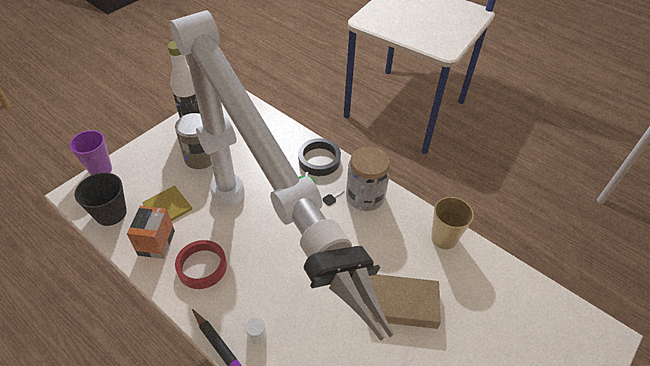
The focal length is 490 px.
Along the camera's viewing axis, the jar at (368, 178) is 37.8 inches out.
The z-distance from the camera to the can at (191, 141) is 40.8 inches.
In camera coordinates, the cup at (451, 216) has a depth of 38.9 inches.
Along the camera's viewing axis, the surface at (199, 118) is 41.7 inches out.
From the viewpoint of this photo, the surface at (39, 327) is 59.1 inches away.
